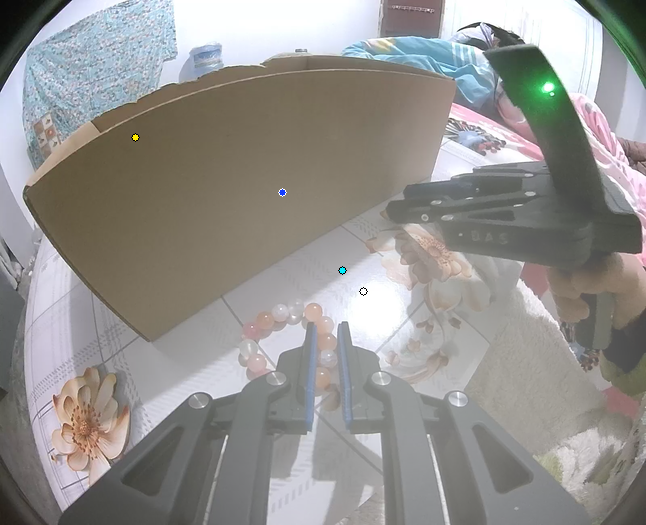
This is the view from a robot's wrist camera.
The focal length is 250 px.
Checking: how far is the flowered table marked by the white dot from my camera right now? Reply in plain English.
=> From the viewpoint of this photo, the flowered table marked by the white dot is 0.150m away.
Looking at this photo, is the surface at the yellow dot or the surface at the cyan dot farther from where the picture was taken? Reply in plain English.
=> Given the surface at the yellow dot and the surface at the cyan dot, the farther one from the lens is the surface at the cyan dot.
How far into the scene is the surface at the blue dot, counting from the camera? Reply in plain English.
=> The surface at the blue dot lies at roughly 0.123m from the camera.
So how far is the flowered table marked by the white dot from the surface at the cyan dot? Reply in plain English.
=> The distance of the flowered table marked by the white dot from the surface at the cyan dot is about 0.020m.
